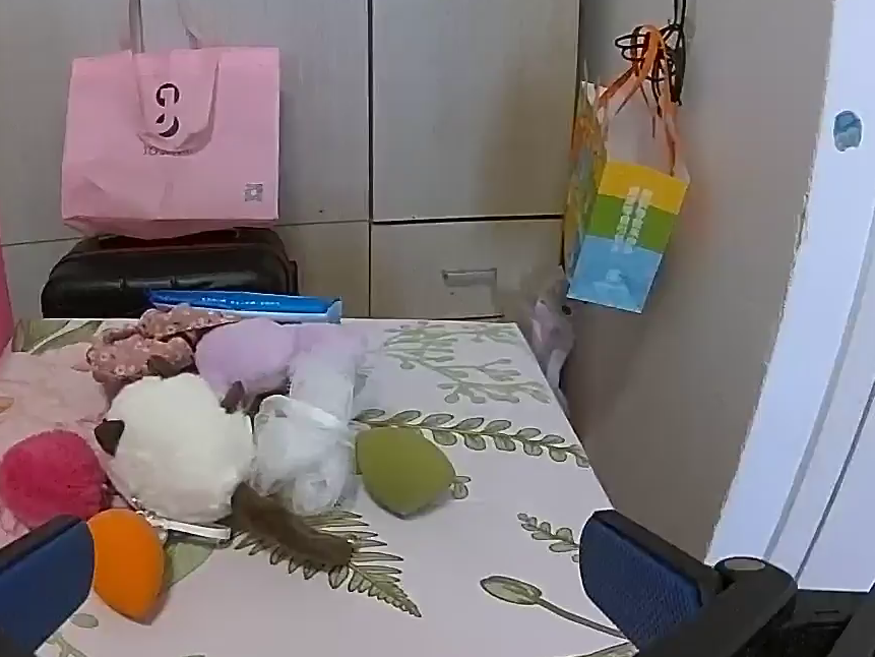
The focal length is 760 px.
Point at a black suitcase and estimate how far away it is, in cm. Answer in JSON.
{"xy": [105, 278], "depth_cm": 101.7}
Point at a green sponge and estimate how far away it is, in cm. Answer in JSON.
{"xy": [403, 471], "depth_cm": 37.9}
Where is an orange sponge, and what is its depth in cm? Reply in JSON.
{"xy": [127, 544], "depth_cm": 32.2}
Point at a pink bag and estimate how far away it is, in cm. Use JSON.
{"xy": [172, 135], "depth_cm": 101.9}
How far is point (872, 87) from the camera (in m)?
0.525
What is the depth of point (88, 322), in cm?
58.4
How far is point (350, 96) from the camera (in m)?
1.132
